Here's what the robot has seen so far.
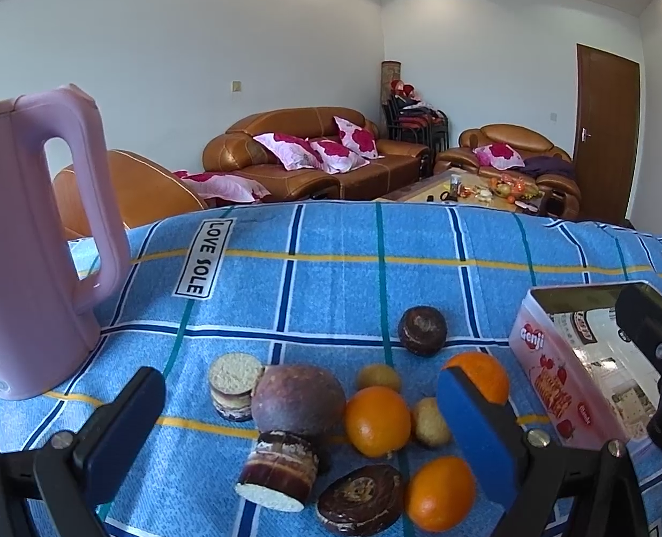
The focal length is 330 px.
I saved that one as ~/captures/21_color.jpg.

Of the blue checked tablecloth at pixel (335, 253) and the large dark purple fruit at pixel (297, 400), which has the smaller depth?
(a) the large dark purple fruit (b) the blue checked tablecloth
(a) the large dark purple fruit
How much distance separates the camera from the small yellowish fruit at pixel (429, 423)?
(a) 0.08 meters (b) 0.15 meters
(b) 0.15 meters
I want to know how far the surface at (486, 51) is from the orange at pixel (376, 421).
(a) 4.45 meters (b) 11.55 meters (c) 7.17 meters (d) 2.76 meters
(a) 4.45 meters
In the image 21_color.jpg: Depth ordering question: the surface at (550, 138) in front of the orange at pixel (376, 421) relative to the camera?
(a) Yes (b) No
(b) No
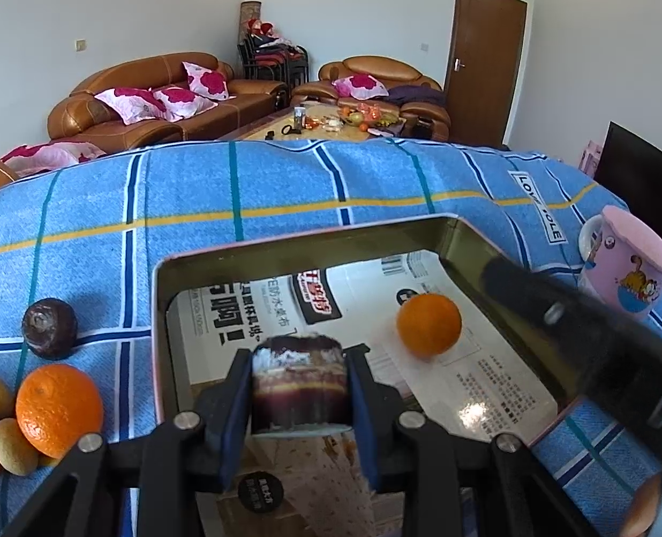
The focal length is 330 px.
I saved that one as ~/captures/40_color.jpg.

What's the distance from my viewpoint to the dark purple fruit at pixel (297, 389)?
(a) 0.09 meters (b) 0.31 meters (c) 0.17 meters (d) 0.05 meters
(a) 0.09 meters
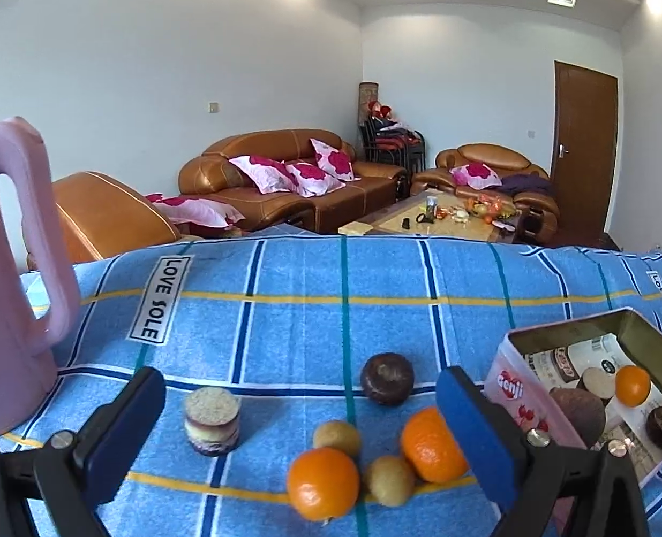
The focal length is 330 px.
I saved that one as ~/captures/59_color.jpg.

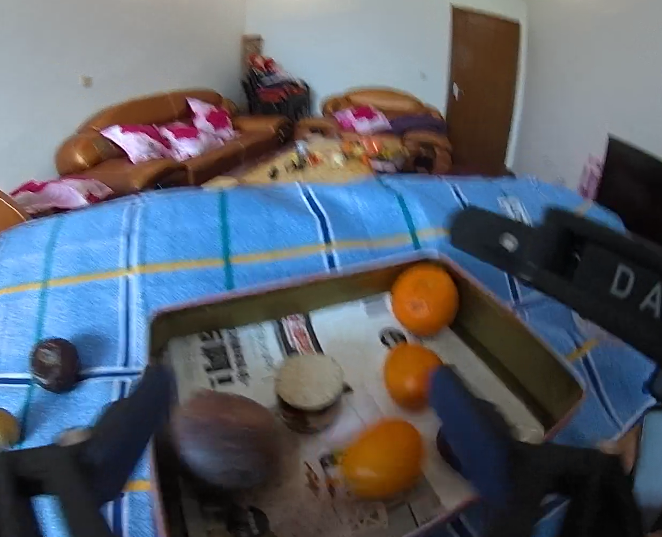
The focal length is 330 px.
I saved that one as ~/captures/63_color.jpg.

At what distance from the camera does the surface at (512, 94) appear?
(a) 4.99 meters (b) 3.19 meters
(b) 3.19 meters
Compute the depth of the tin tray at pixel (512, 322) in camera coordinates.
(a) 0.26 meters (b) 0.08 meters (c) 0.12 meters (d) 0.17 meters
(d) 0.17 meters
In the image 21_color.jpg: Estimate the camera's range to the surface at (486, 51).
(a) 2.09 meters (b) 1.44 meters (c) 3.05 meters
(c) 3.05 meters
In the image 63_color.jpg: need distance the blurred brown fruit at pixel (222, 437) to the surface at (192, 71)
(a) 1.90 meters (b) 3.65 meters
(b) 3.65 meters
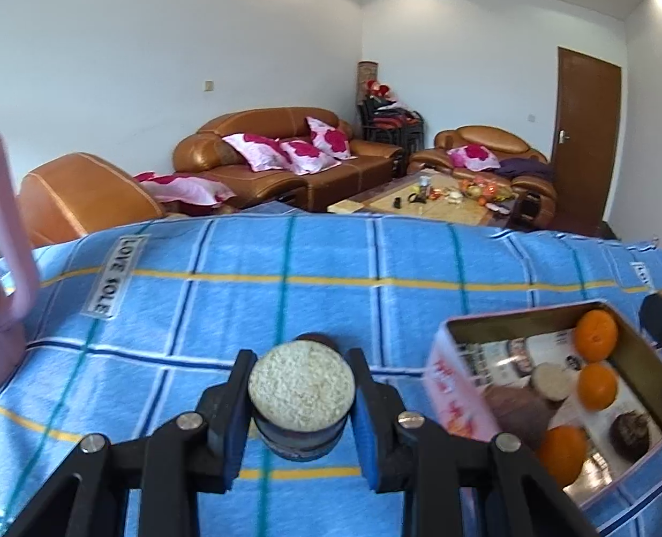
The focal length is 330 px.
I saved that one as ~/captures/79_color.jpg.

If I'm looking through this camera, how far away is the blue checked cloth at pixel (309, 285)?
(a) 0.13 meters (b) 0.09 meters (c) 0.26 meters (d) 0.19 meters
(c) 0.26 meters
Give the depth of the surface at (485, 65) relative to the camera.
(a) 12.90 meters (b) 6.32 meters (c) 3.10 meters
(c) 3.10 meters
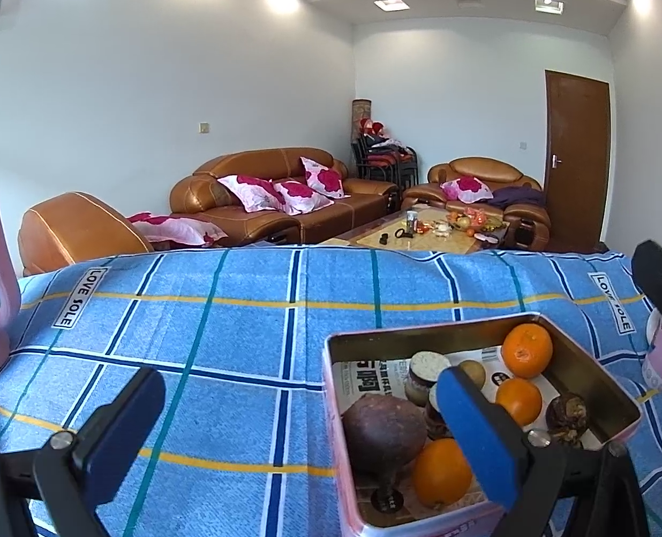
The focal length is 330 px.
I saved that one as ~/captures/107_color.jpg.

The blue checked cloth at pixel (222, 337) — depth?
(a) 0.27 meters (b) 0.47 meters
(a) 0.27 meters
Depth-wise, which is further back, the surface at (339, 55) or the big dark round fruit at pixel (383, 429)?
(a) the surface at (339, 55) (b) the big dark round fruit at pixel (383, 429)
(a) the surface at (339, 55)
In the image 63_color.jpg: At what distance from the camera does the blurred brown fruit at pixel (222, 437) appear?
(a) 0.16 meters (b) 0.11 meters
(b) 0.11 meters
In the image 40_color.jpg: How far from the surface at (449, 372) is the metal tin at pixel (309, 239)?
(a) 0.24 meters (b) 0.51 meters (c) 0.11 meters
(c) 0.11 meters
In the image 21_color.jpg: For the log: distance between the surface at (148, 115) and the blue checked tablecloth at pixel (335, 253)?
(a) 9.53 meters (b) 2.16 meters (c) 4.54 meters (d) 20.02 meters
(b) 2.16 meters
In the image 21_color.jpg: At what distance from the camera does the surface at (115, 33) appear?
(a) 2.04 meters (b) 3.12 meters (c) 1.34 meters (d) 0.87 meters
(c) 1.34 meters
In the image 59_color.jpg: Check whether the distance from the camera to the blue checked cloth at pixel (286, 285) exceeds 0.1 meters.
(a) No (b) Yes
(b) Yes
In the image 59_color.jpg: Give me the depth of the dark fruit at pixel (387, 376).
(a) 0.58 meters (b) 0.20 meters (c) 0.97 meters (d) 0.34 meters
(b) 0.20 meters
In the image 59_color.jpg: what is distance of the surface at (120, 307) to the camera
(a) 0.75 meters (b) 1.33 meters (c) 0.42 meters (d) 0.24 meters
(d) 0.24 meters
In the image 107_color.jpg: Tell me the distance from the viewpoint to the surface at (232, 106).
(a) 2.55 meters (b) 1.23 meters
(a) 2.55 meters
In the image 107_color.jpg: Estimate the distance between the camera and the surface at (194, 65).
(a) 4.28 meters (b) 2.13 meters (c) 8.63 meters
(b) 2.13 meters
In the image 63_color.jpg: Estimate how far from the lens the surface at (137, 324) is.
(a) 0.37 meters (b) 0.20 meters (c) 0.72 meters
(b) 0.20 meters
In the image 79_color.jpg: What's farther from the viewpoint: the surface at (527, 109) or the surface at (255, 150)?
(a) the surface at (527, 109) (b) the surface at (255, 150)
(a) the surface at (527, 109)
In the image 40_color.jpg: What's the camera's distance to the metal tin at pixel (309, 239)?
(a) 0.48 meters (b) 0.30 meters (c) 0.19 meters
(c) 0.19 meters
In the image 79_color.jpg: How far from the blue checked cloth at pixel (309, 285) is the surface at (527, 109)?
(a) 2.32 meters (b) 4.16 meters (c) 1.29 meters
(b) 4.16 meters
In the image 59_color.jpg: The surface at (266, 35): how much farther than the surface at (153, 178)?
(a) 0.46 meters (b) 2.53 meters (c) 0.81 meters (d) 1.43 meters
(a) 0.46 meters
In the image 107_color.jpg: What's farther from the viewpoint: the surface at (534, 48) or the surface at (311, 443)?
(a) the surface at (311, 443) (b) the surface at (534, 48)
(b) the surface at (534, 48)
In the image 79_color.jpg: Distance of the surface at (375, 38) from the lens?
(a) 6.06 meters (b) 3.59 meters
(b) 3.59 meters
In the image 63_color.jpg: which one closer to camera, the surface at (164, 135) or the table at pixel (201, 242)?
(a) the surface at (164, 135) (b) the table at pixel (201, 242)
(b) the table at pixel (201, 242)
